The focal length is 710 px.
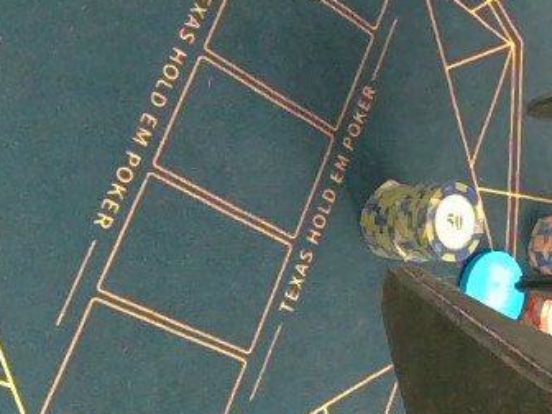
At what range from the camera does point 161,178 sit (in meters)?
0.329

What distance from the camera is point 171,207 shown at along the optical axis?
333 millimetres

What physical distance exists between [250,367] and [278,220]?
0.075 meters

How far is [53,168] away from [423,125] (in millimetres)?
218

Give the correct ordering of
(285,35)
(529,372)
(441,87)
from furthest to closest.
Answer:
(441,87) > (285,35) > (529,372)

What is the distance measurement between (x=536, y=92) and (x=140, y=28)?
27.1cm

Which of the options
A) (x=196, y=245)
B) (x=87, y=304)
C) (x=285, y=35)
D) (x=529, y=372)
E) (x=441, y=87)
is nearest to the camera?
(x=529, y=372)

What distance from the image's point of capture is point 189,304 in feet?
1.112

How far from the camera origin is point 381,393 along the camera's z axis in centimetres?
40.5

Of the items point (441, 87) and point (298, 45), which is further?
point (441, 87)

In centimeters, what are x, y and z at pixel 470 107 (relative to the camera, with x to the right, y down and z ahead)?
(11.5, -6.0, 43.8)

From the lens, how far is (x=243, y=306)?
1.167ft

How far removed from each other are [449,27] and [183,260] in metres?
0.216

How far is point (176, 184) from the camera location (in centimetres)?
33.4

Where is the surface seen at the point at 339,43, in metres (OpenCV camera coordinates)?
(0.033, -0.088, 0.384)

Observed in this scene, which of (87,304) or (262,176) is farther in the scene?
(262,176)

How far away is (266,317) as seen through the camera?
0.363m

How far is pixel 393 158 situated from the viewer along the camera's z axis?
0.406 metres

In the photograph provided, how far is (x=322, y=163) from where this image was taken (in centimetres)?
38.0

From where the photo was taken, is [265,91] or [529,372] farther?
[265,91]

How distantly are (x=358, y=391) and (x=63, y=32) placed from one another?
244 millimetres

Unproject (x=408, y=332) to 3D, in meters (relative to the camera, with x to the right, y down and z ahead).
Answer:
(0.024, 0.024, 0.138)

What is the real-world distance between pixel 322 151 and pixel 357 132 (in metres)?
0.025
